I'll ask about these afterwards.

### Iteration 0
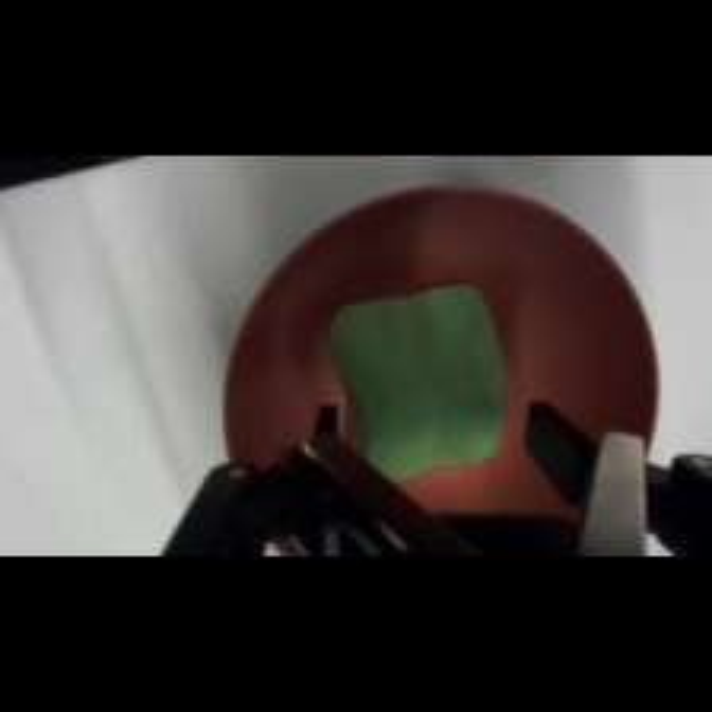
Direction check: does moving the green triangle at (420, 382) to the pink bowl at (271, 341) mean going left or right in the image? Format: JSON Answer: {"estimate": "left"}

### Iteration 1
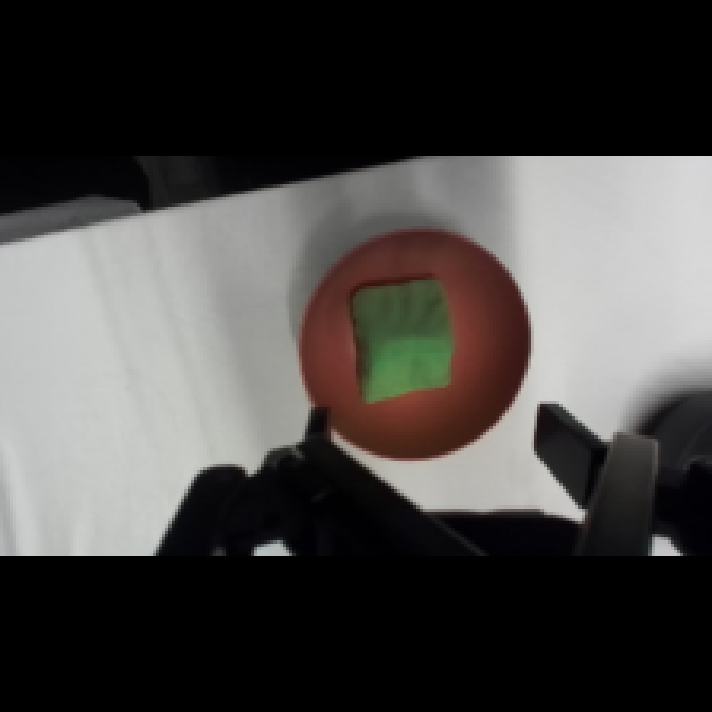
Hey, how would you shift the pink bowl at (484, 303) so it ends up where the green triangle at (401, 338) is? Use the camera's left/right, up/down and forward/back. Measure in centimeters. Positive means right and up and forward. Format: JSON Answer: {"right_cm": -6.8, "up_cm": -2.9, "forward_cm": -1.1}
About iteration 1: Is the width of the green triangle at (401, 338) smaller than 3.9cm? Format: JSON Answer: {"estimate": false}
